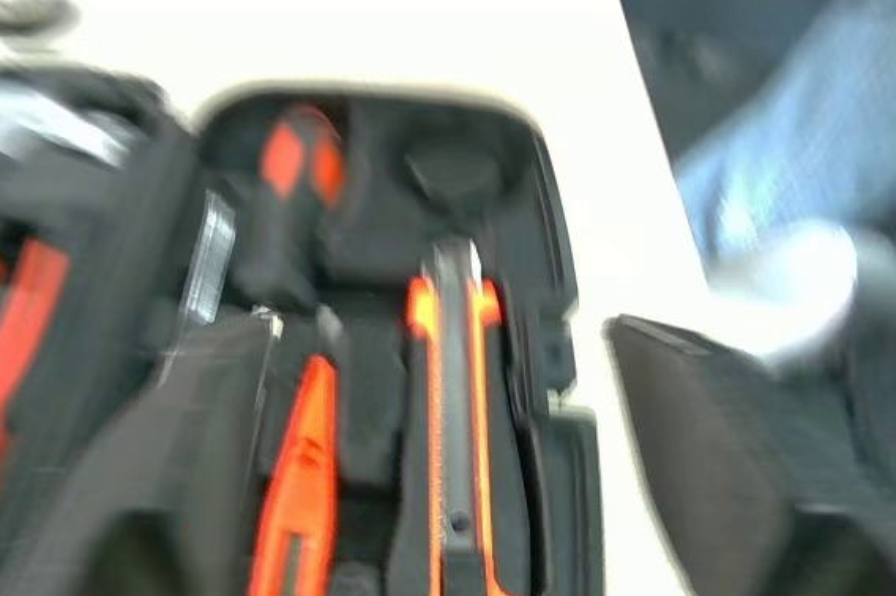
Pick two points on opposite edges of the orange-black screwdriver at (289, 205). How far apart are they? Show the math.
Real span ~ 2.6 cm
Edge pixels: (253, 198), (323, 213)
Span in pixels = sqrt((323 - 253)**2 + (213 - 198)**2) = 72 px
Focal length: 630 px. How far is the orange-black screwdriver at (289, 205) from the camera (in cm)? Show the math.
Distance = focal length * real span / span in pixels = 630 * 2.6 / 72 = 22.8 cm
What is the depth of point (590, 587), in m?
0.149
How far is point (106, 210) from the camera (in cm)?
21.2
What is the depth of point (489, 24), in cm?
32.0
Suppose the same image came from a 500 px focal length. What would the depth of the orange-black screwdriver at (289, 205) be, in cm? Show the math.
Distance = focal length * real span / span in pixels = 500 * 2.6 / 72 = 18.1 cm
